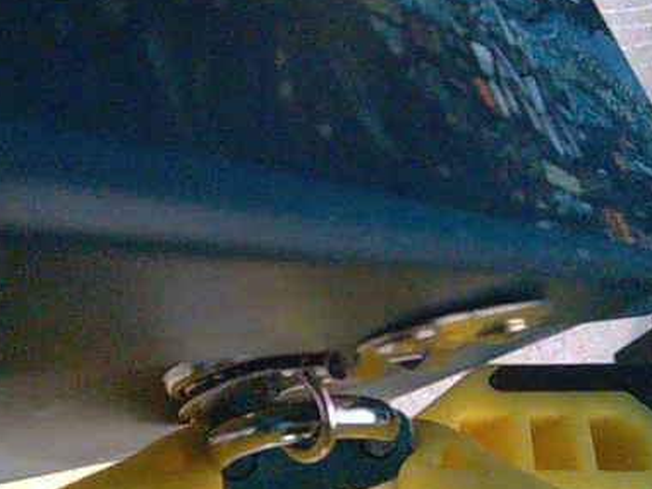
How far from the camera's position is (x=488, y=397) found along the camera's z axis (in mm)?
129

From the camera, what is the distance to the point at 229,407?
74mm

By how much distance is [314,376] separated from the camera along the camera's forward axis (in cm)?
7.3

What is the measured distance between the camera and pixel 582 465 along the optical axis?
0.122m

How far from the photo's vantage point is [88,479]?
0.239ft

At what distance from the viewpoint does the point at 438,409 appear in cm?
12.8

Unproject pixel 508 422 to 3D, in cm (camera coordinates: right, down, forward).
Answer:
(3.4, 3.3, 12.7)

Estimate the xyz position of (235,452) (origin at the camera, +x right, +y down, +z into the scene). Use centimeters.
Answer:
(-1.0, 2.2, 7.3)

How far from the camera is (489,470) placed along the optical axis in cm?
7.7

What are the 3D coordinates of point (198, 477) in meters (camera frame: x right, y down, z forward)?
(-0.014, 0.026, 0.074)

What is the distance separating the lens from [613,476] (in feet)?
0.392

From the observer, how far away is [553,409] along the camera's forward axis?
127 millimetres
